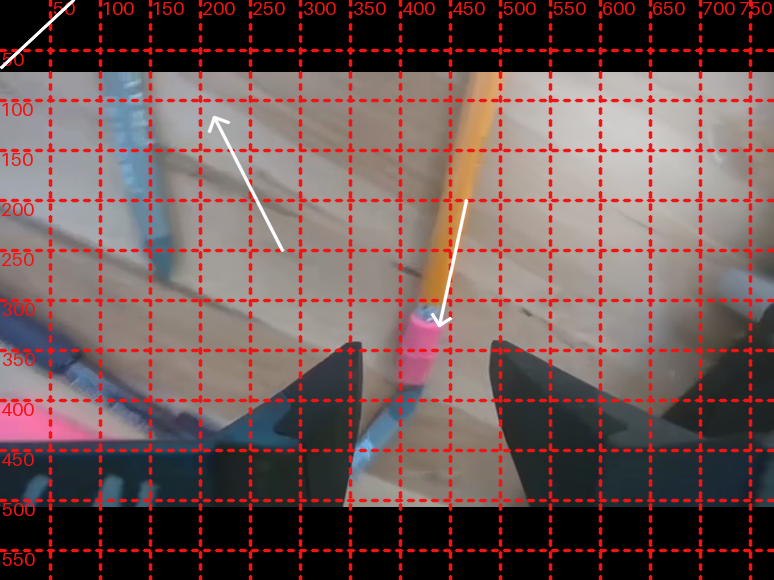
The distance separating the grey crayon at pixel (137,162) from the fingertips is 96 mm.
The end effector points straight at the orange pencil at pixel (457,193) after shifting 6 mm right and 43 mm up.
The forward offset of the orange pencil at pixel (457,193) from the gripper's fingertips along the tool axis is 12 mm.
